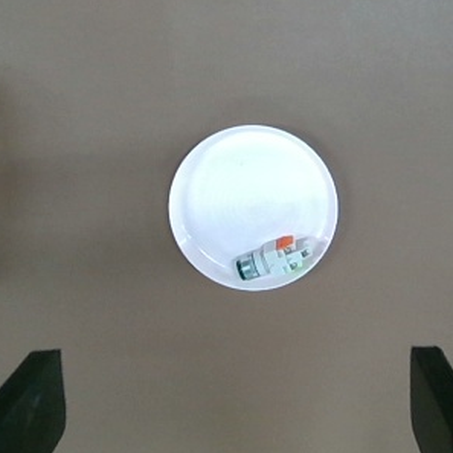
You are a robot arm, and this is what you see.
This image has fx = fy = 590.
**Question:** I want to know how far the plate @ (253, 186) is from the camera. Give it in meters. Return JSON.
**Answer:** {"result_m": 0.656}

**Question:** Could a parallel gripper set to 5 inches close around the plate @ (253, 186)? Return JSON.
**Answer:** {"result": false}

